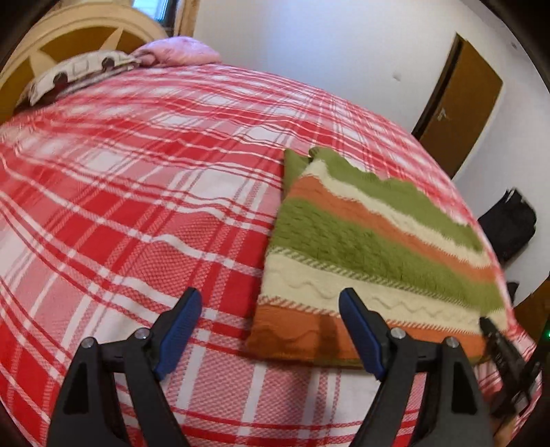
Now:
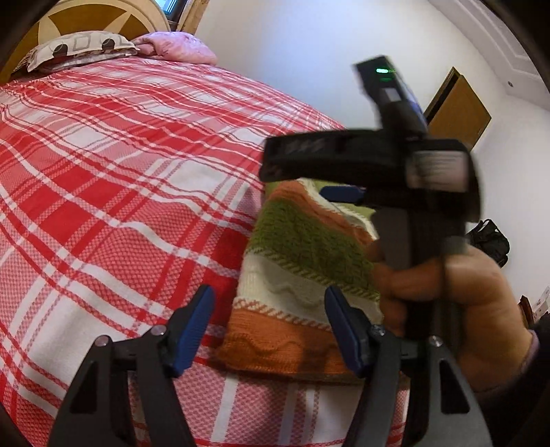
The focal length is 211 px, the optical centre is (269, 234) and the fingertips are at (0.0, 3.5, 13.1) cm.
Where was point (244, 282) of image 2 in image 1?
[266, 280]
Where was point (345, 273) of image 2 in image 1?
[364, 263]
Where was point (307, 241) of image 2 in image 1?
[325, 236]
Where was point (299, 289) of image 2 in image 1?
[319, 281]
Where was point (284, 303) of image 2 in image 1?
[304, 296]
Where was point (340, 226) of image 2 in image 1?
[358, 216]
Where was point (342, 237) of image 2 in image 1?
[360, 228]
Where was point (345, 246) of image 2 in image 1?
[363, 237]
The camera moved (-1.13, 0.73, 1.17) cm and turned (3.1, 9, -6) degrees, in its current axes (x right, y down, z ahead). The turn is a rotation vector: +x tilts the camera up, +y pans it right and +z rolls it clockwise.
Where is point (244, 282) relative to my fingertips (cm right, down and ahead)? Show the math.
Match in image 1: (266, 280)
Lens distortion: small
With the camera's turn undone = (266, 280) rotated by (-3.1, -9, 6) degrees = (227, 291)
Parallax in x = 227 - 244 = -17 px
Pixels from centre = 227 - 269 = -42 px
Depth = (focal length × move right - pixels from centre × move ahead) / parallax = (211 × (-1.13) - (-42) × 1.17) / (-17) = (-238.43 - (-49.14)) / (-17) = -189.29 / (-17) = 11.1 cm
Right of the camera = (x - centre x) × depth / focal length = (244 - 269) × 11.1 / 211 = -1.3 cm
Down from the camera = (y - centre y) × depth / focal length = (282 - 234) × 11.1 / 211 = 2.5 cm
Offset = (right, down, depth) - fingertips = (-1.3, 2.5, 11.1) - (0.0, 3.5, 13.1) = (-1.3, -1.0, -2.0) cm
Between the fingers? maybe
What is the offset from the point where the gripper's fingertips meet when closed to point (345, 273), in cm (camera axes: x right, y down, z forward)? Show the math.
Match in image 1: (364, 263)
Lens distortion: too large to triangulate
Depth ≈ 15.5 cm
Right of the camera ≈ 6.0 cm
Down from the camera ≈ 3.1 cm
Offset = (right, down, depth) - fingertips = (6.0, 3.1, 15.5) - (0.0, 3.5, 13.1) = (6.0, -0.4, 2.4) cm
Between the fingers? no
